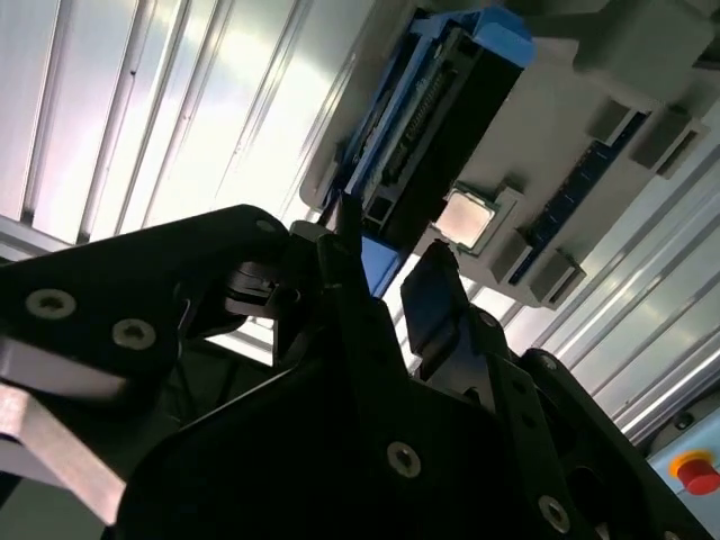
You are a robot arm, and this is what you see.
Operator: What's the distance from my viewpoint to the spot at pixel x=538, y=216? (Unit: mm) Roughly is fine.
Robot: 309
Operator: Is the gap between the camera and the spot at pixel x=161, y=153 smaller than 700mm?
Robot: Yes.
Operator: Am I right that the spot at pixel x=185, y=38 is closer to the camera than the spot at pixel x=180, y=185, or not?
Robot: Yes.
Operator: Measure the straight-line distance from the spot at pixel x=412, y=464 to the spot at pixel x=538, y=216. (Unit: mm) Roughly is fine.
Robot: 279
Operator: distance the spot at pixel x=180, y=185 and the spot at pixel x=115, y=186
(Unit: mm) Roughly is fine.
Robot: 46
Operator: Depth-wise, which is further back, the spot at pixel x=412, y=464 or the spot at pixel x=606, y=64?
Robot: spot at pixel x=606, y=64
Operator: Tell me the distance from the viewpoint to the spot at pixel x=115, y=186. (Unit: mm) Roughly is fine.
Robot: 310
